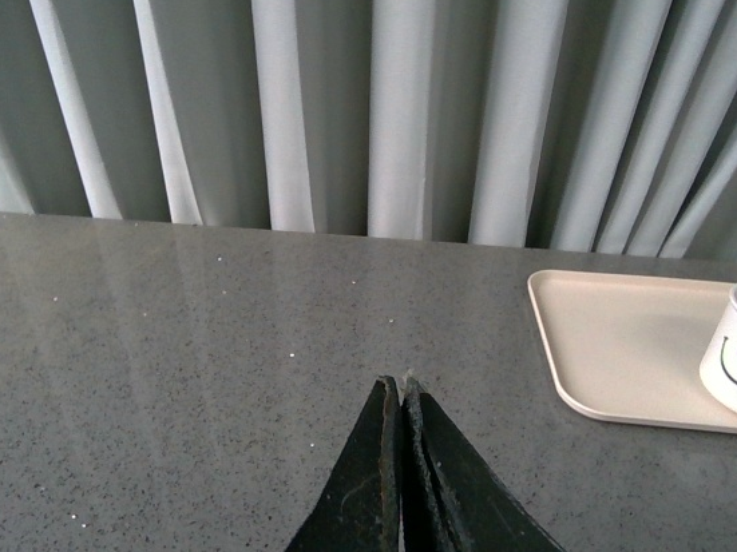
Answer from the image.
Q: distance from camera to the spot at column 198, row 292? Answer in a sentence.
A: Its depth is about 57.1 centimeters.
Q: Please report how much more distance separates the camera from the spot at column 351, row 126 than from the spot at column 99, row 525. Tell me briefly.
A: 31.3 centimeters, approximately.
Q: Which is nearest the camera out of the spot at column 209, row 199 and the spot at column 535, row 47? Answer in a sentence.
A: The spot at column 535, row 47 is nearer the lens.
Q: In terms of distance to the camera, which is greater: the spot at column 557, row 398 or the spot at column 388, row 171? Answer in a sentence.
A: The spot at column 388, row 171 is farther.
